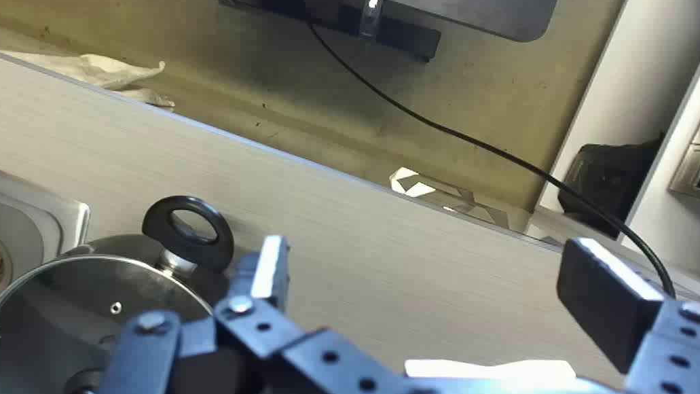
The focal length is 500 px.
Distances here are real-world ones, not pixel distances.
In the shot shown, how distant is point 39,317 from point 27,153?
0.563ft

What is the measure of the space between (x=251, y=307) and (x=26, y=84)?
19.93 inches

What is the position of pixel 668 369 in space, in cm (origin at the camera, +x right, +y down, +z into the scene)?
(5.7, 3.1, 9.1)

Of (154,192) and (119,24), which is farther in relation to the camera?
(119,24)

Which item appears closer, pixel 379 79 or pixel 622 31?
pixel 622 31

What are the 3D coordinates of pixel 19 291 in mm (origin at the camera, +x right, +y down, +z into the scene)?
(-274, 78, 402)

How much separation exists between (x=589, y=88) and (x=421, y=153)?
1.487 ft

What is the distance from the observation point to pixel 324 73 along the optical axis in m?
1.392

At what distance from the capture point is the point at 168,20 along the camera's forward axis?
1354 mm

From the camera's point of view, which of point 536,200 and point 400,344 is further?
point 536,200

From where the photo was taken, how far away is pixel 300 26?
4.472ft

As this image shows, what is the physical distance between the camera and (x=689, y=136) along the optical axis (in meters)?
0.866

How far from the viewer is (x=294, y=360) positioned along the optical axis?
9.0 cm

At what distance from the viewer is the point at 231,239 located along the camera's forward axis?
405 millimetres

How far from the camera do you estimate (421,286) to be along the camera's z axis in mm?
530

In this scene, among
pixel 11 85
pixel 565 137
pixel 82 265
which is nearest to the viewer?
pixel 82 265

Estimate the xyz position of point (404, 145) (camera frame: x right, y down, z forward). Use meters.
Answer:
(0.154, -0.147, 1.434)

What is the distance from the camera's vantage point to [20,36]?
1.363 metres

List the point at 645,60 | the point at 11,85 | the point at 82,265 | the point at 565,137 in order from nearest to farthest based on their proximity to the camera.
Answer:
the point at 82,265, the point at 11,85, the point at 645,60, the point at 565,137

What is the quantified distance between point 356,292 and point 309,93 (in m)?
0.964

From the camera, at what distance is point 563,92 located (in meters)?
1.365

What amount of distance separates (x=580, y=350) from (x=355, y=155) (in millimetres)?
941

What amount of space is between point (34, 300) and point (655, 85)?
45.75 inches
